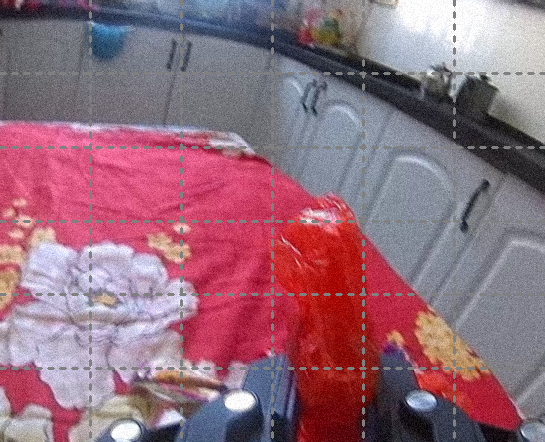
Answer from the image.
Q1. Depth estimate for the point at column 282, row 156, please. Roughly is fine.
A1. 1496 millimeters

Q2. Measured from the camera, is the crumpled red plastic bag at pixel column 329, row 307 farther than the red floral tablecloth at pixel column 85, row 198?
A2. No

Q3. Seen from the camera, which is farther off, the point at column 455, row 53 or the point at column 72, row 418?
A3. The point at column 455, row 53

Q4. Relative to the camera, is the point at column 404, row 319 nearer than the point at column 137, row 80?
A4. Yes

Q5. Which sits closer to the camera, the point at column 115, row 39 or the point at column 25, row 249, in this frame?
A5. The point at column 25, row 249

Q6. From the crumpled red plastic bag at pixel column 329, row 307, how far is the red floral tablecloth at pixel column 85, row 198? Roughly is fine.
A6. 364 millimeters

